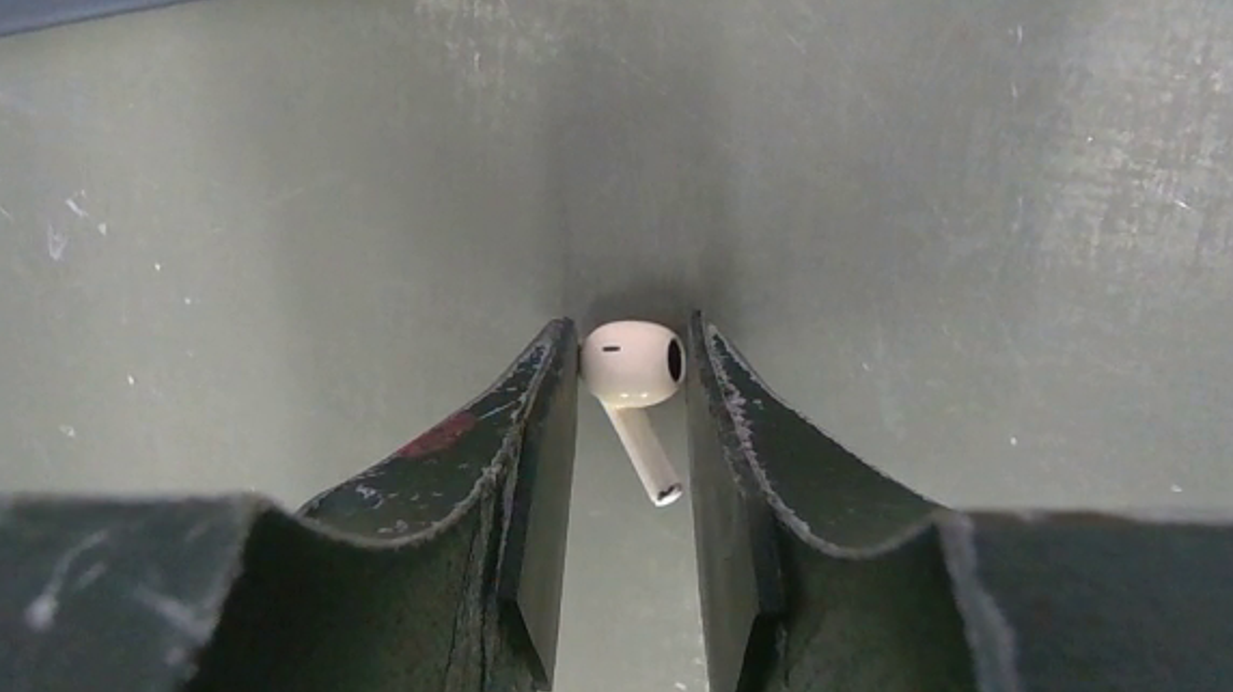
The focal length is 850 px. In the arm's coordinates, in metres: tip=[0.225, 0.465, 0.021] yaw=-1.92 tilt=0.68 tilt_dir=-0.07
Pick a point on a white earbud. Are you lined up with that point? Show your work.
White earbud: pixel (634, 361)
Where the gripper would land if it went straight down: (633, 337)
Gap right in the picture ≈ 0.001 m
Gap up in the picture ≈ -0.003 m
Picture right, in the arm's axes = (cos(yaw), sin(yaw)) = (cos(-1.92), sin(-1.92)) = (-0.342, -0.940)
Picture up, in the arm's axes = (-sin(yaw), cos(yaw)) = (0.940, -0.342)
Move = gap right × picture right + gap up × picture up = 0.001 × (-0.342, -0.940) + (-0.003) × (0.940, -0.342) = (-0.003, 0.000) m
Goal = tip + move = (0.225, 0.465) + (-0.003, 0.000) = (0.222, 0.465) m
Length of the move = √((-0.003)² + 0.000²) = 0.003 m
Lined up (within 0.02 m)? 0.003 < 0.02, so yes
